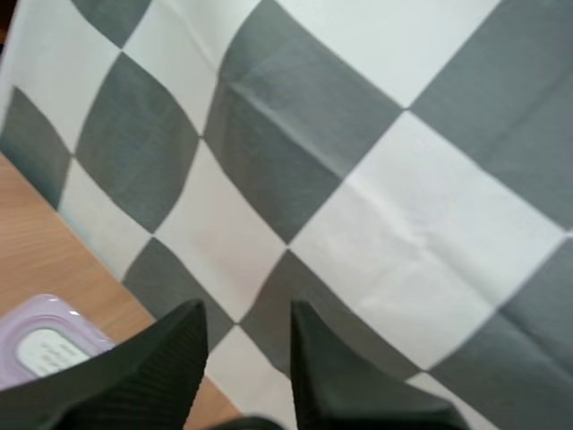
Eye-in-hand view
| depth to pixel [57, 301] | 29.9 cm. |
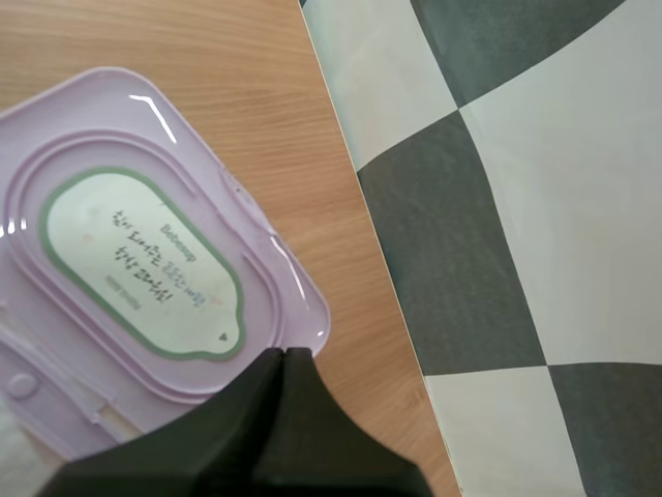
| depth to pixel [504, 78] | 20.8 cm. |
